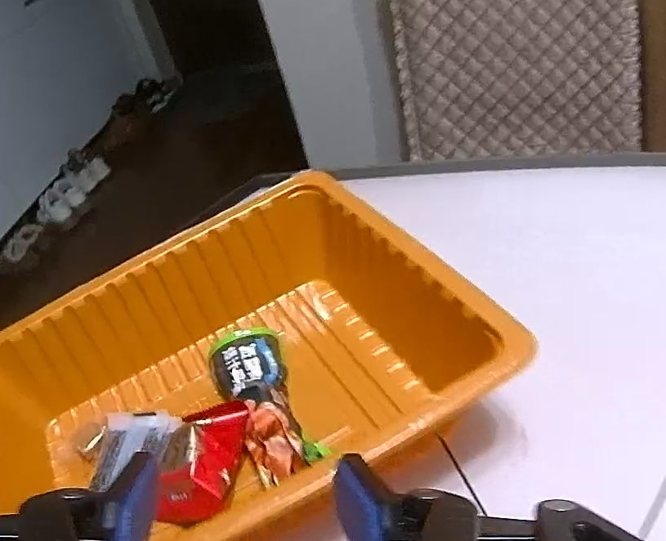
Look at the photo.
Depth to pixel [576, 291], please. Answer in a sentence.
Its depth is about 0.37 metres.
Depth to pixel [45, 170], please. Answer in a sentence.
Its depth is about 2.28 metres.
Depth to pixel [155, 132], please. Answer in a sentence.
Its depth is about 2.69 metres.
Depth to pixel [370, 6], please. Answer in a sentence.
Its depth is about 1.22 metres.
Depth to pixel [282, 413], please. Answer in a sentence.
Its depth is about 0.30 metres.
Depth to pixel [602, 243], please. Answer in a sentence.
Its depth is about 0.40 metres.
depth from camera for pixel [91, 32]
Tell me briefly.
Somewhere near 2.53 metres.
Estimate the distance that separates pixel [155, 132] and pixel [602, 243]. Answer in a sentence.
I get 2.57 metres.
